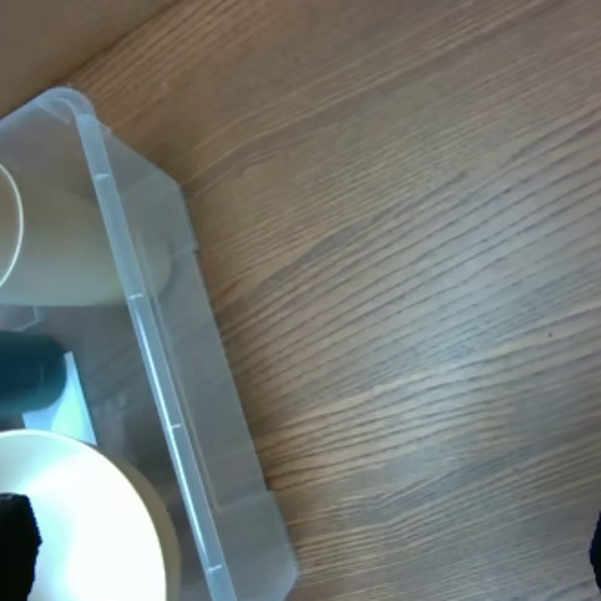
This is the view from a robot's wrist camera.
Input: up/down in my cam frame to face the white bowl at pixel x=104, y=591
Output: down
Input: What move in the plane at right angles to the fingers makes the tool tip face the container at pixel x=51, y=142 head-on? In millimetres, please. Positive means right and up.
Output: [-177, 12]
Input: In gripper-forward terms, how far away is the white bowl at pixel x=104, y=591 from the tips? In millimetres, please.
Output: 187
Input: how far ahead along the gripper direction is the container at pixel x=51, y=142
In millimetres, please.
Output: 340
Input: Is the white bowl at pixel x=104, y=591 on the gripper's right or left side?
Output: left
